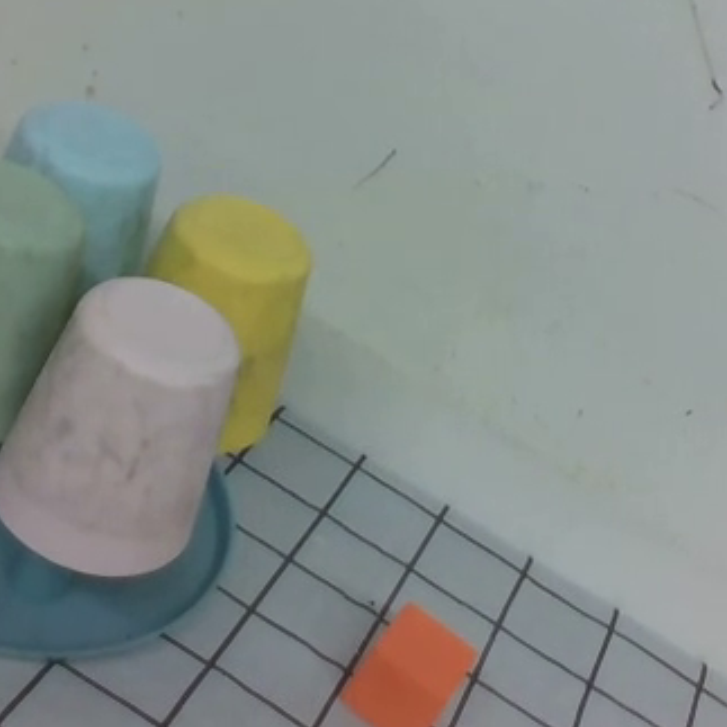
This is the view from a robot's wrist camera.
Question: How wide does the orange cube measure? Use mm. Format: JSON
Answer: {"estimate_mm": 31}

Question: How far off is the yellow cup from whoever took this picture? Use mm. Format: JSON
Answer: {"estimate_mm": 450}

